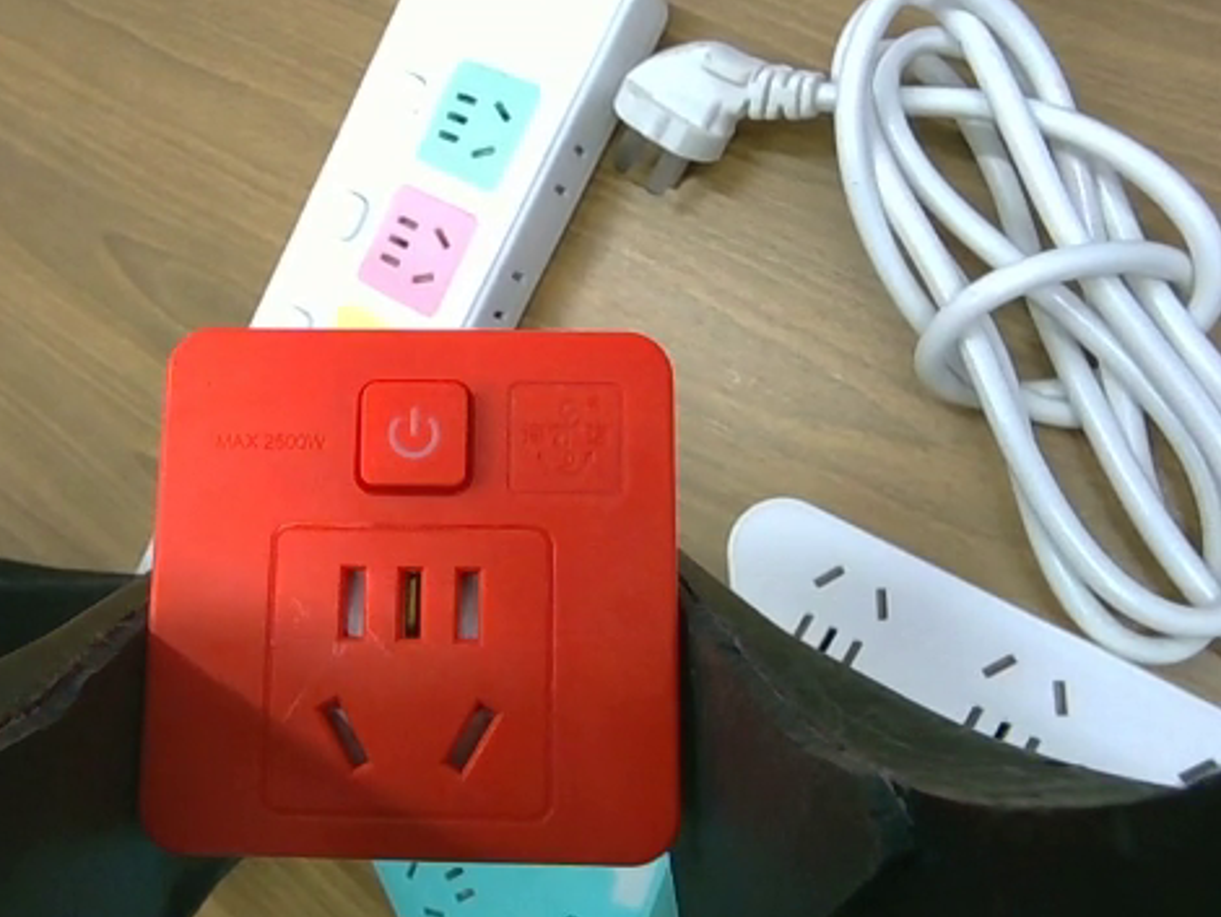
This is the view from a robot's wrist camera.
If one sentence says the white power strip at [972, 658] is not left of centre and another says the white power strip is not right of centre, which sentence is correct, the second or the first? the first
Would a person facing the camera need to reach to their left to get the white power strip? yes
